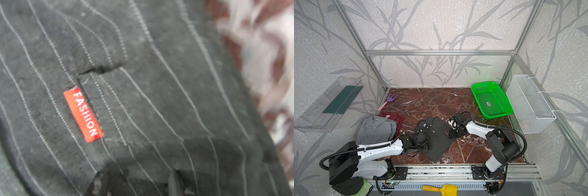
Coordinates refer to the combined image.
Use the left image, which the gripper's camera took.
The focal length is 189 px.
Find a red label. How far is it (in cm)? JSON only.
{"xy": [83, 115], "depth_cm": 9.9}
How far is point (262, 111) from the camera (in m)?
0.08
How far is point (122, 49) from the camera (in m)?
0.09
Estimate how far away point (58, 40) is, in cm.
9.2
